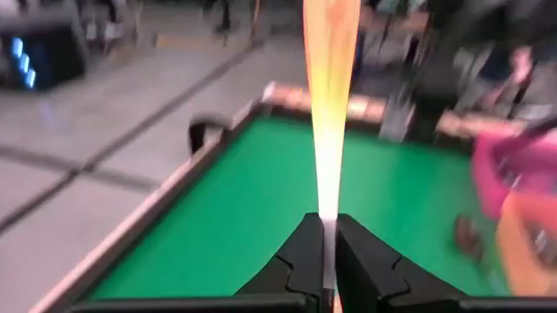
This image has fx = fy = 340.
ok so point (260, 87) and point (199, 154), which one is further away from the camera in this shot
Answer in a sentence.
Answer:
Of point (260, 87) and point (199, 154), the one farther from the camera is point (260, 87).
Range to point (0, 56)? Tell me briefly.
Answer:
The camera depth at point (0, 56) is 2.84m.
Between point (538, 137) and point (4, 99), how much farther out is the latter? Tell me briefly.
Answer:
The front-to-back separation from point (538, 137) back to point (4, 99) is 2.18m.
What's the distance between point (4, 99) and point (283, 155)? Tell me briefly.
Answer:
The distance separating point (4, 99) and point (283, 155) is roughly 3.05m.
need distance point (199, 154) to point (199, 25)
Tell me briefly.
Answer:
The Euclidean distance from point (199, 154) to point (199, 25) measures 4.53m.
